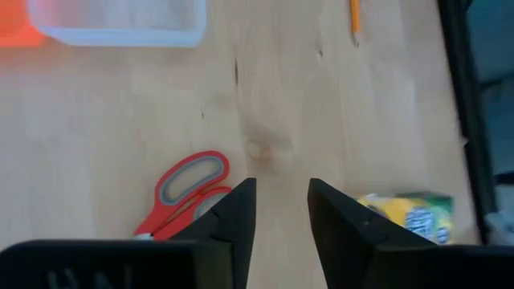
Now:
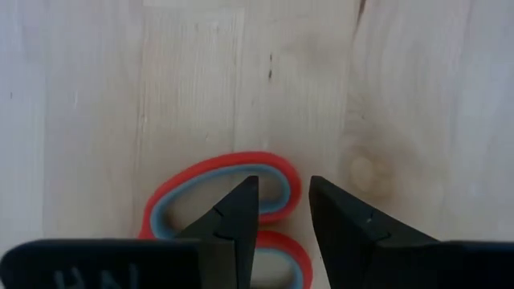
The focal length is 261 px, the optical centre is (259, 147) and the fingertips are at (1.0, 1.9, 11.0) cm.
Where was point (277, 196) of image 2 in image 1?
[217, 169]
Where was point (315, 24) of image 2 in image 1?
[217, 88]
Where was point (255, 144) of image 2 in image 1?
[203, 146]
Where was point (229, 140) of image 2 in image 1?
[190, 147]
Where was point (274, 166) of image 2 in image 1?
[215, 156]
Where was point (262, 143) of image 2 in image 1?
[206, 145]
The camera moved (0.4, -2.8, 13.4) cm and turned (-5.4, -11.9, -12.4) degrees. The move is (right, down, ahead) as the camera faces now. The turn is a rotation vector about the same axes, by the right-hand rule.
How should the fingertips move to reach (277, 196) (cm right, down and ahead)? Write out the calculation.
Match in image 1: (217, 169)
Lens distortion: small
Corrected for the turn = (217, 169) rotated by (5.4, 11.9, 12.4) degrees = (270, 141)
Disparity in y = 141 - 196 = -55 px
Pixels from centre = 141 - 147 = -6 px
Depth = (focal length × move down - pixels from centre × move ahead) / disparity = (261 × (-2.8) - (-6) × 13.4) / (-55) = (-730.8 - (-80.4)) / (-55) = -650.4 / (-55) = 11.8 cm
Right of the camera = (x - centre x) × depth / focal length = (277 - 259) × 11.8 / 261 = 0.8 cm
Down from the camera = (y - centre y) × depth / focal length = (196 - 147) × 11.8 / 261 = 2.2 cm
From the fingertips = (right, down, depth) - fingertips = (0.8, 2.2, 11.8) - (1.0, 1.9, 11.0) = (-0.2, 0.3, 0.8) cm
If I closed now, would that point be between the fingertips? maybe
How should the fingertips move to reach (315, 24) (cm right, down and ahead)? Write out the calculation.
Match in image 1: (217, 88)
Lens distortion: small
Corrected for the turn = (217, 88) rotated by (5.4, 11.9, 12.4) degrees = (287, 60)
Disparity in y = 60 - 24 = 36 px
Pixels from centre = 60 - 147 = -87 px
Depth = (focal length × move down - pixels from centre × move ahead) / disparity = (261 × (-2.8) - (-87) × 13.4) / 36 = (-730.8 - (-1165.8)) / 36 = 435 / 36 = 12.1 cm
Right of the camera = (x - centre x) × depth / focal length = (315 - 259) × 12.1 / 261 = 2.6 cm
Down from the camera = (y - centre y) × depth / focal length = (24 - 147) × 12.1 / 261 = -5.7 cm
From the fingertips = (right, down, depth) - fingertips = (2.6, -5.7, 12.1) - (1.0, 1.9, 11.0) = (1.6, -7.6, 1.1) cm
If I closed now, would that point be between the fingertips? no
